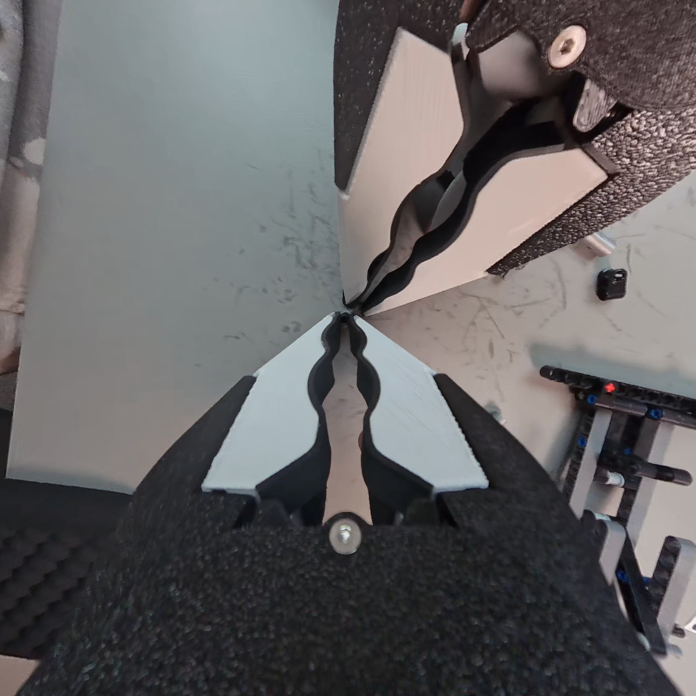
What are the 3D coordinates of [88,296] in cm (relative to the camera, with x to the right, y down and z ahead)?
(-14.9, -3.0, 16.8)

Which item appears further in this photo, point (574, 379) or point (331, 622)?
point (574, 379)

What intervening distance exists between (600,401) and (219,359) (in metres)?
0.202

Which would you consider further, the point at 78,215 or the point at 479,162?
the point at 78,215

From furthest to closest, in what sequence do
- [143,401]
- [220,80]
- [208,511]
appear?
[143,401] > [220,80] > [208,511]

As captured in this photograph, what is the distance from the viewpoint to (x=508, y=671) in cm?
3.8

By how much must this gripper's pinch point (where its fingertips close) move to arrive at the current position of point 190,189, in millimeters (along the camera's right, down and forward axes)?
(-82, -69, 0)

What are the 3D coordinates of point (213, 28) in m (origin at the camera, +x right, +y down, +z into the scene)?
(-0.064, -0.151, 0.138)

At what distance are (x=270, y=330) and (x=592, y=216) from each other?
14.3 centimetres

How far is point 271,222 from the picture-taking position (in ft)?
0.504

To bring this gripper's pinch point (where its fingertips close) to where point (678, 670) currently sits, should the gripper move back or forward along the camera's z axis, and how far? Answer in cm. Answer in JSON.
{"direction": "forward", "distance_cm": 3.7}

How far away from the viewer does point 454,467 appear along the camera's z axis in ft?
0.221

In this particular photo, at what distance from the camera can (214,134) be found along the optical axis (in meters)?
0.147

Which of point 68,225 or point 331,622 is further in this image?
point 68,225

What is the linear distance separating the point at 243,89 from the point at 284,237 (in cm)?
7.0

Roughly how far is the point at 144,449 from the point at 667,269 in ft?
1.010

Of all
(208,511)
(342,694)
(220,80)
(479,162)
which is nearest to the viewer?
(342,694)

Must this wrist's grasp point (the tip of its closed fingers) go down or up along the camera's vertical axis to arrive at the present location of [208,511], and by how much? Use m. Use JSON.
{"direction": "down", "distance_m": 0.047}

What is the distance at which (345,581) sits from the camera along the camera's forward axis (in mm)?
46

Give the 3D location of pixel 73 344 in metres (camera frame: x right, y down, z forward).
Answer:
(-0.164, -0.002, 0.174)

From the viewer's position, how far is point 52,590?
7.28 inches

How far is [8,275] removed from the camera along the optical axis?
0.167m

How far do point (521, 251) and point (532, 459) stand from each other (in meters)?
0.067

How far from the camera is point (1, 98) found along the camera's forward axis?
5.19 inches

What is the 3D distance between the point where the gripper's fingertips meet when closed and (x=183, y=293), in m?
0.095

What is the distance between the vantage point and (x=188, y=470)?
0.067 meters

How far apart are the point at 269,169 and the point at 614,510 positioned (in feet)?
0.893
